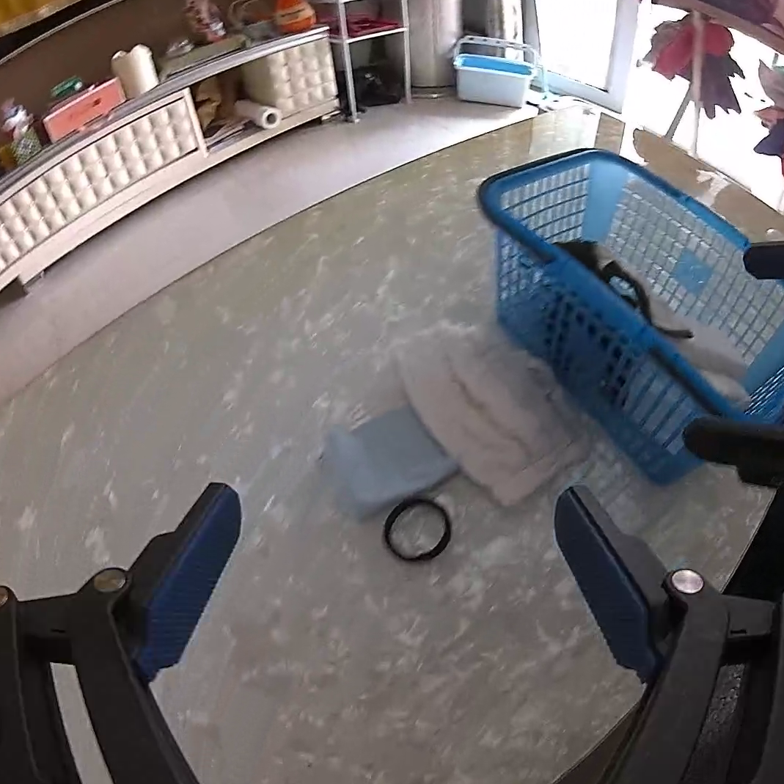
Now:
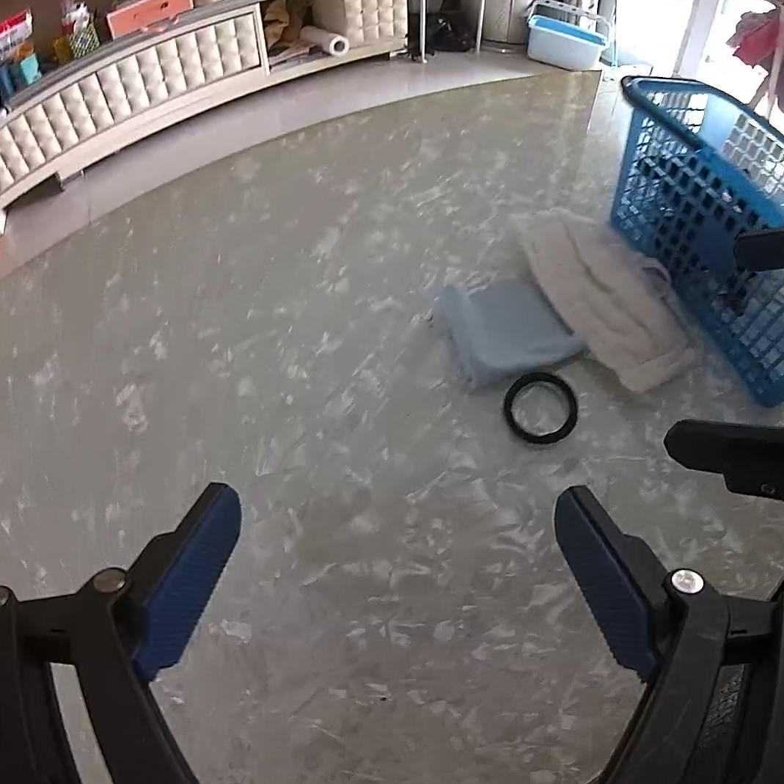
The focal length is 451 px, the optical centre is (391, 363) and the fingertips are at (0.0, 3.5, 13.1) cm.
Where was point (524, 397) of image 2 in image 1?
[403, 522]
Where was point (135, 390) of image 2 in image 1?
[99, 533]
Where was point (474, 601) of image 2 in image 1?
[371, 691]
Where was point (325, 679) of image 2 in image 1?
[265, 750]
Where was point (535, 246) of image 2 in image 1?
[412, 373]
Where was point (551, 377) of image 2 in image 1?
[426, 500]
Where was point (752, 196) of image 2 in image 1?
[606, 307]
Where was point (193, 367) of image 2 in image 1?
[140, 513]
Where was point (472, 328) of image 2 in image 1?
[351, 468]
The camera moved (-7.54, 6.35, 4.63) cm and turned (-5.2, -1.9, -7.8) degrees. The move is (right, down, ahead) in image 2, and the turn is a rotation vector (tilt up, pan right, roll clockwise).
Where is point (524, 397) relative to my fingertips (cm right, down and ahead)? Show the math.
Match in image 1: (403, 522)
Lens distortion: small
Without the rotation = (403, 522) rotated by (5.2, 1.9, 7.8) degrees = (399, 479)
Disparity in x = 399 − 524 = -125 px
Pixels from centre = 399 − 391 = 8 px
Depth = (focal length × move right − pixels from centre × move ahead) ÷ disparity = (451 × (-7.54) − 8 × 4.63) ÷ (-125) = (-3400.54 − 37.04) ÷ (-125) = -3437.58 ÷ (-125) = 27.5 cm
Right of the camera ≈ 8.4 cm
Down from the camera ≈ 2.1 cm
From the fingertips = (right, down, depth) − fingertips = (8.4, 2.1, 27.5) − (0.0, 3.5, 13.1) = (8.4, -1.4, 14.4) cm
Between the fingers? no
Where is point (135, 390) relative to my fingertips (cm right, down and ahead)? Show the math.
Match in image 1: (99, 533)
Lens distortion: too large to triangulate
Depth by eye ≈ 27.9 cm
Right of the camera ≈ -17.9 cm
Down from the camera ≈ 1.9 cm
From the fingertips = (right, down, depth) − fingertips = (-17.9, 1.9, 27.9) − (0.0, 3.5, 13.1) = (-17.9, -1.6, 14.8) cm
Between the fingers? no
